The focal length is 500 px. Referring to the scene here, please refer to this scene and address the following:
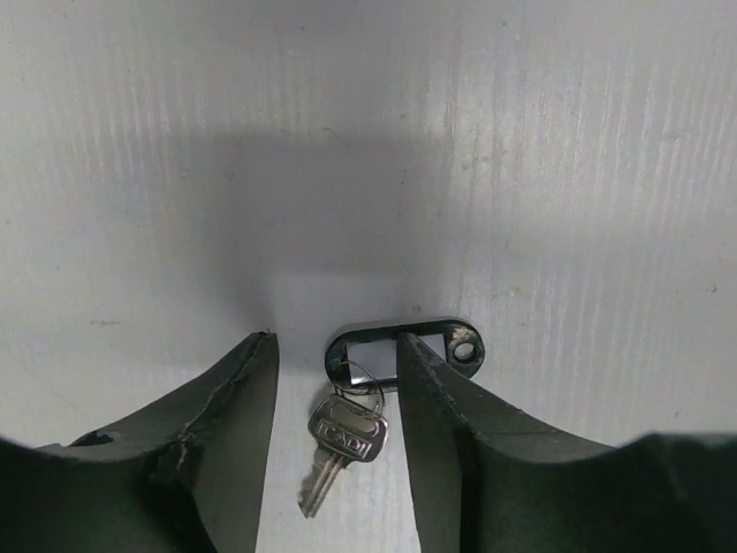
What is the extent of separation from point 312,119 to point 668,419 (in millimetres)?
134

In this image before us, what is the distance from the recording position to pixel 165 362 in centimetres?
15.0

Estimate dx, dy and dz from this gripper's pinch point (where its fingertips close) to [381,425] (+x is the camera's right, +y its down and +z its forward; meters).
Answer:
(0.014, 0.026, 0.005)

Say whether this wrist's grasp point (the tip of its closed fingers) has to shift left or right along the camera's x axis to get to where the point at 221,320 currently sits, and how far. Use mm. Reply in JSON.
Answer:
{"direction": "left", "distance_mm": 33}

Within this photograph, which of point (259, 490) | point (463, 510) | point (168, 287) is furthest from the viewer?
point (168, 287)

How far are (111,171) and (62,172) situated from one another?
14 mm

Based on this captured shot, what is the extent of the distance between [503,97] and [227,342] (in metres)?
0.101

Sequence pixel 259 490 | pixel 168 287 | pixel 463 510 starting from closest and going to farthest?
pixel 463 510 < pixel 259 490 < pixel 168 287

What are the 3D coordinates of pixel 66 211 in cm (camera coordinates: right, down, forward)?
(-8.4, -1.8, 13.5)

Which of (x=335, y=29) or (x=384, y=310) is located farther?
(x=384, y=310)

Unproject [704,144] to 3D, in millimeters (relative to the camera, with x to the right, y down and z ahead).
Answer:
(82, -32, 126)

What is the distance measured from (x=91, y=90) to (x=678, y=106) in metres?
0.145

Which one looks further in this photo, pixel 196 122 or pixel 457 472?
pixel 196 122

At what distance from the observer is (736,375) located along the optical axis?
5.74 inches

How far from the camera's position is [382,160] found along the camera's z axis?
12.8cm

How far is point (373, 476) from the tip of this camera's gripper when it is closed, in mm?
48

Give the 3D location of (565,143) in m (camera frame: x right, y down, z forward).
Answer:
(0.049, -0.033, 0.126)

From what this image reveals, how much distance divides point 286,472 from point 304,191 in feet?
0.305

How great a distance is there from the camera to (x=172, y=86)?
0.404ft

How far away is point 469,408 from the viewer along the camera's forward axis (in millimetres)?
88

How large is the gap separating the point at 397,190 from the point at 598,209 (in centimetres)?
5.2

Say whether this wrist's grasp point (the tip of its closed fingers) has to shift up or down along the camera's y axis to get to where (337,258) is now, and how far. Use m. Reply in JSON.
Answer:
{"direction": "up", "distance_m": 0.025}

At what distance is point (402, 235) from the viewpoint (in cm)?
13.5

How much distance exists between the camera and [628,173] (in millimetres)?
128

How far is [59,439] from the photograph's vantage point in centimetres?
16.1

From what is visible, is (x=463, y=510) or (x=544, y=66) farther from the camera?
(x=544, y=66)

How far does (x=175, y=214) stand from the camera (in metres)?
0.134
